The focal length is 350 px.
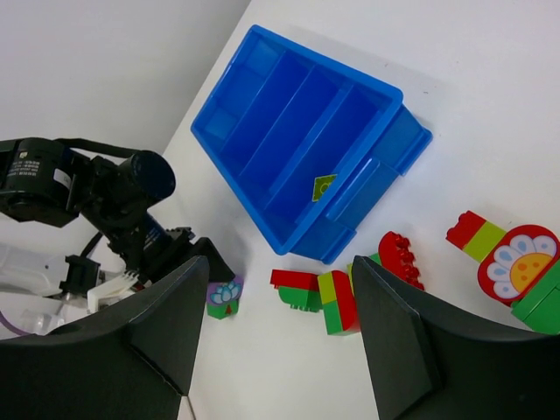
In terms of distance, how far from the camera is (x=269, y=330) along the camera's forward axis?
0.447 meters

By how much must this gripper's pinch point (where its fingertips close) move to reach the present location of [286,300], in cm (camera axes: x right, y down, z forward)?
(0.3, 8.0, 25.6)

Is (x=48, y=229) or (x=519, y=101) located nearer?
(x=519, y=101)

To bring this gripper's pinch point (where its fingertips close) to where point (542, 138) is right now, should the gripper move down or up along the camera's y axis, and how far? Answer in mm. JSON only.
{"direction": "up", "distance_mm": 88}

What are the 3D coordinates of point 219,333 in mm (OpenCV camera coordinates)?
(-101, 179, 514)

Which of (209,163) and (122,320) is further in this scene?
(209,163)

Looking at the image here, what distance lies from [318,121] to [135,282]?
0.321m

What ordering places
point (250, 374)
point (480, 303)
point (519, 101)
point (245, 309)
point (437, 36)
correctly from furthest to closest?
point (245, 309)
point (250, 374)
point (437, 36)
point (519, 101)
point (480, 303)

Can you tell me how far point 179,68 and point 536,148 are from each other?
791 mm

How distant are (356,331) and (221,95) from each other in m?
0.425

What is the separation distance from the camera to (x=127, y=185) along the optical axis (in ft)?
1.137

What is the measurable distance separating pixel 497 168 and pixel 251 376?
0.373 meters

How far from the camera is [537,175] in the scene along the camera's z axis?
29.1 centimetres

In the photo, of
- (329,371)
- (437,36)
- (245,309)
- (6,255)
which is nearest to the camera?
(329,371)

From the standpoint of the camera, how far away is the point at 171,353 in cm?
10.0

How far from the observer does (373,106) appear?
0.409 metres

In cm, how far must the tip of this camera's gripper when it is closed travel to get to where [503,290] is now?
19.6

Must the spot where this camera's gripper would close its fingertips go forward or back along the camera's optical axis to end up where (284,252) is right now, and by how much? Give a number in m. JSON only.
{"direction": "forward", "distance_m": 0.204}

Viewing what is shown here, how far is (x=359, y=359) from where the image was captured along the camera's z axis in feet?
1.161

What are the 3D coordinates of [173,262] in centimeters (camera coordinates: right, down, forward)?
(-14.0, 5.9, 42.8)

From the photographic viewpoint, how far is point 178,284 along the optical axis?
10.8 cm

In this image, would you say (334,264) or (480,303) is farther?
(334,264)

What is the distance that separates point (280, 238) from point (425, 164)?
174 millimetres

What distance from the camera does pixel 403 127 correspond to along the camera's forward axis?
0.334 meters

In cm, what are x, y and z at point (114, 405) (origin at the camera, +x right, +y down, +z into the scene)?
(-3.4, 3.8, 6.7)

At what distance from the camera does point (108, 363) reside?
0.064 meters

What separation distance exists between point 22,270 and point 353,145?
0.541 metres
